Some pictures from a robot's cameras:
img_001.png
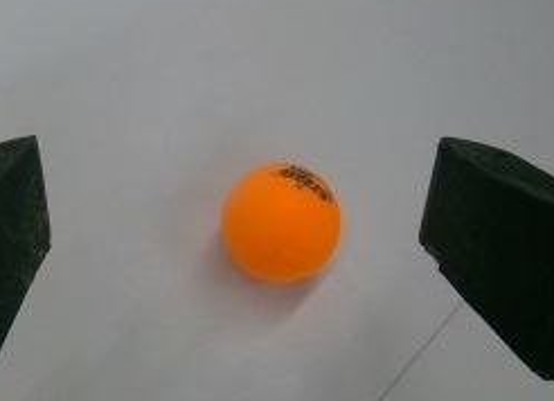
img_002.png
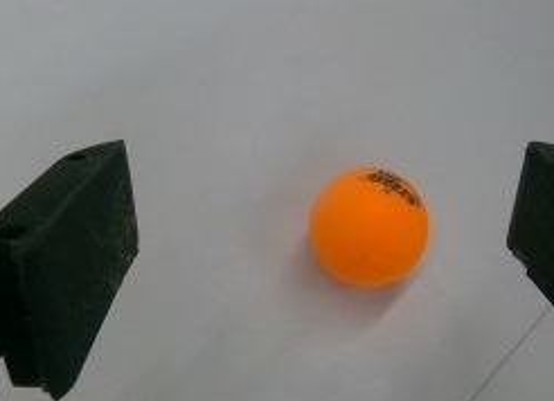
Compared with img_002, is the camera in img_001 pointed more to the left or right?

right

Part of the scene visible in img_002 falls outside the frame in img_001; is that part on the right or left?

left

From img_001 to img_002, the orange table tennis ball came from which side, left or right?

left

